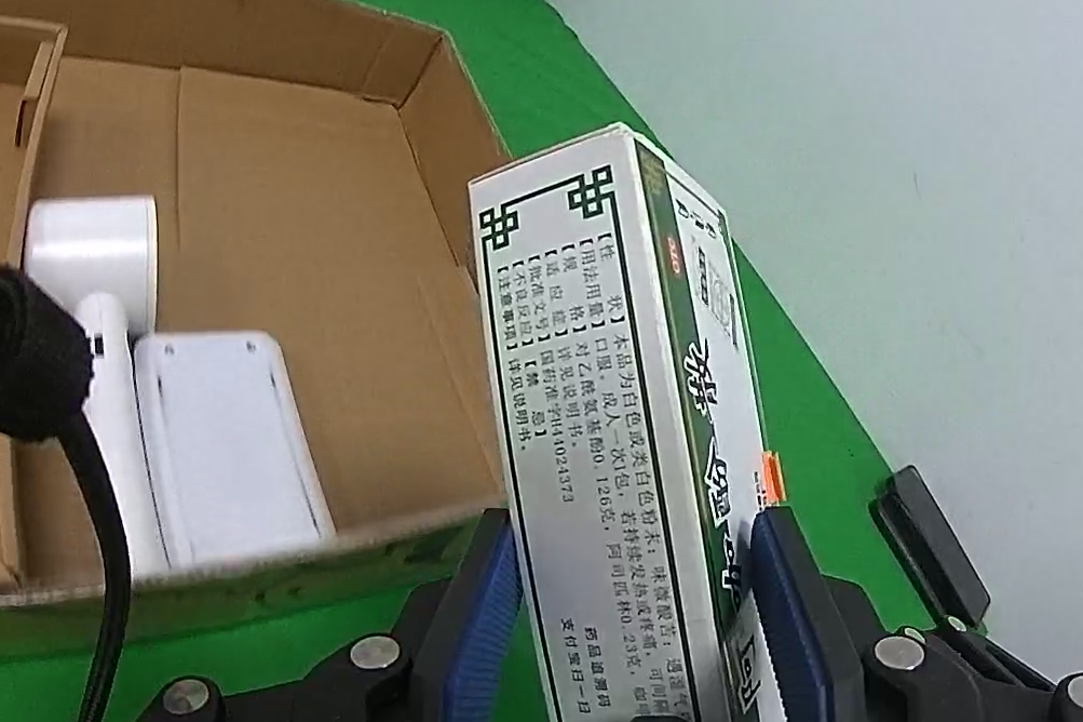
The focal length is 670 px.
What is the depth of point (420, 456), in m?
0.291
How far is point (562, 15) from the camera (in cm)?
91.5
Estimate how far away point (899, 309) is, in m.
0.634
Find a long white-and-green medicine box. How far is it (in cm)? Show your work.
Pixel: (596, 360)
Edge pixels: (523, 591), (748, 556)
Size in the image = √((748 - 523)² + (591 - 556)²) = 228 px
True size ≈ 4.1 cm
Distance from the camera = focal length · true size / size in the image = 670 · 4.1 / 228 = 12.0 cm
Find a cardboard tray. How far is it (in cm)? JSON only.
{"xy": [294, 36], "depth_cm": 35.7}
